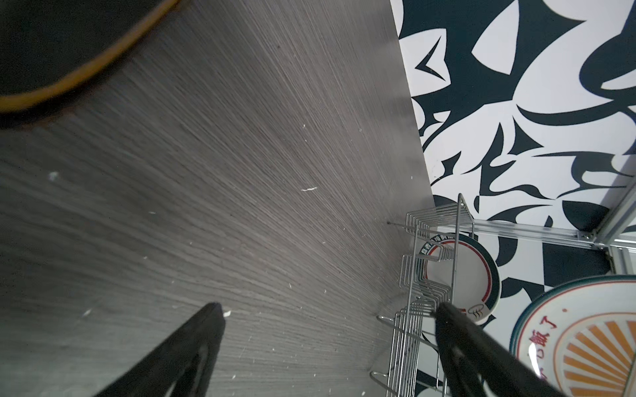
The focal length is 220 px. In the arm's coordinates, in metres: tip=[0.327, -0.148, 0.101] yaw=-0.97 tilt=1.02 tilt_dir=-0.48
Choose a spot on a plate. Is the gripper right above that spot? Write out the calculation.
Plate: at (573, 339)
Going straight down, the gripper lands at: (211, 269)
Gap right in the image ~ 0.226 m
Gap up in the image ~ -0.089 m
Image right, in the arm's axes = (cos(yaw), sin(yaw)) = (cos(-0.97), sin(-0.97)) = (0.565, -0.825)
Image up, in the arm's axes = (-sin(yaw), cos(yaw)) = (0.825, 0.565)
Move = gap right * image right + gap up * image up = 0.226 * (0.565, -0.825) + (-0.089) * (0.825, 0.565) = (0.054, -0.237) m
New position = tip + move = (0.327, -0.148) + (0.054, -0.237) = (0.381, -0.385) m
Length of the move = sqrt(0.054**2 + (-0.237)**2) = 0.243 m
Lined up (within 0.02 m)? 0.243 >= 0.02, so no
